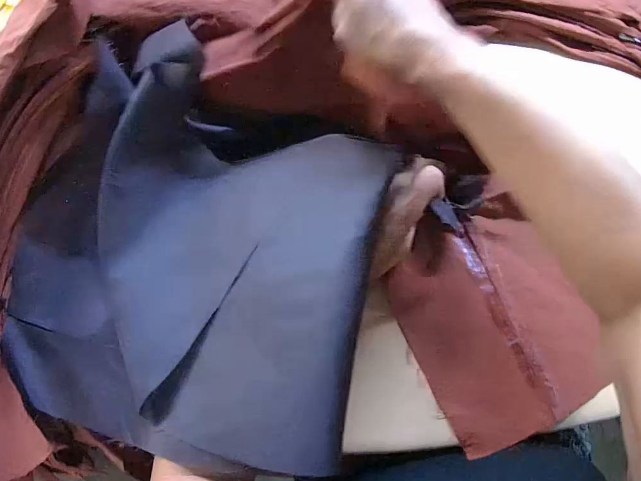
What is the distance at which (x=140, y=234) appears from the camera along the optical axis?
0.291 metres

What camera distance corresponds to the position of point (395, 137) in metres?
0.302

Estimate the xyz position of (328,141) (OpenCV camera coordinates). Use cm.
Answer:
(0.5, -7.5, 29.3)

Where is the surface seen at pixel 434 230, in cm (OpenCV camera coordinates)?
(9.3, -0.9, 31.1)

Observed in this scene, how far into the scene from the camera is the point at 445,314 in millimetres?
291

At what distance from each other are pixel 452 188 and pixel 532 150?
0.132 m

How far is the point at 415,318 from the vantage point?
0.295m

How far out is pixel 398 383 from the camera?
0.285 metres

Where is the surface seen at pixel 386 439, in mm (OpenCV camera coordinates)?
(48, 155, 276)

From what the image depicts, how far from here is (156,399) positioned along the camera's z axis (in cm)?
25.3

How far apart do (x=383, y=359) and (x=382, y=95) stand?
0.199 metres

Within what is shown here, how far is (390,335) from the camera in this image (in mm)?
296

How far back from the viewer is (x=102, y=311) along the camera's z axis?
281 mm

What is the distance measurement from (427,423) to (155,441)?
210 millimetres

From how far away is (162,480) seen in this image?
0.228m
